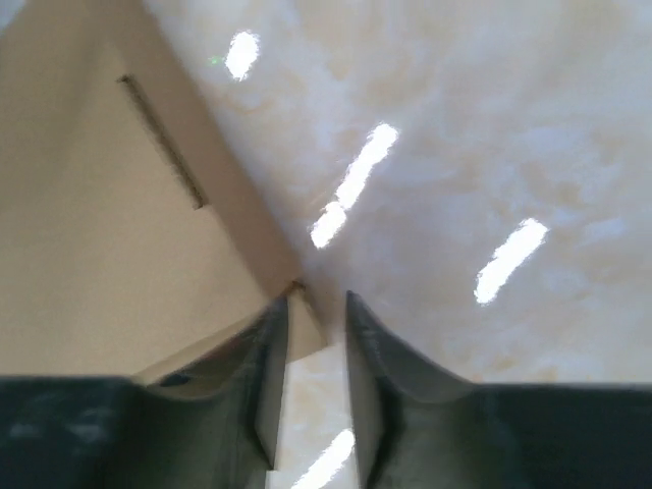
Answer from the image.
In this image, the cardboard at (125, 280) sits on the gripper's left.
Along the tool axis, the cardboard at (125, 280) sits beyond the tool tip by 13 mm.
